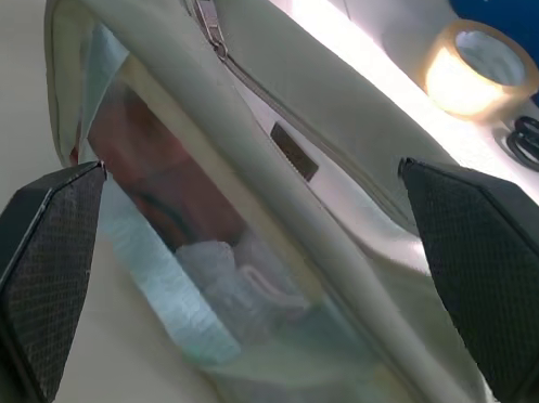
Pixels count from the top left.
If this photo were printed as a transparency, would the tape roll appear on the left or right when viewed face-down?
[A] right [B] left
[B] left
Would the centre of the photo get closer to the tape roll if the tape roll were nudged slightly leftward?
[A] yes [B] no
[A] yes
